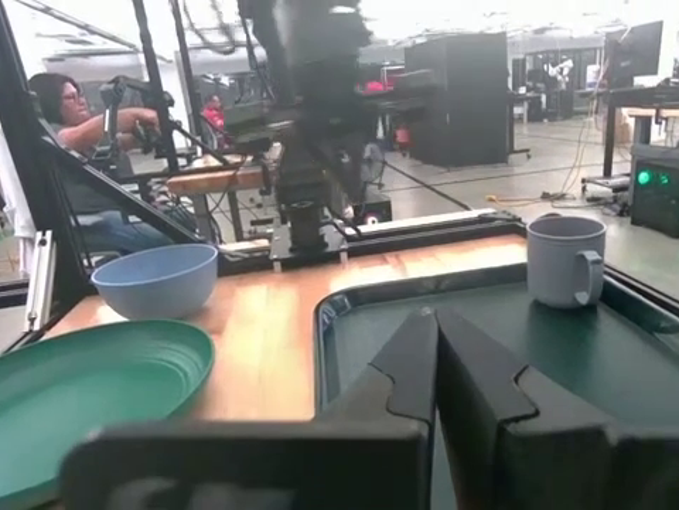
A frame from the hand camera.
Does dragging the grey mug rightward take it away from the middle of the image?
Yes
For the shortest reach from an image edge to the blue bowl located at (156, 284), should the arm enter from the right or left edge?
Left
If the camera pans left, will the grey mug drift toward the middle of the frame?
No
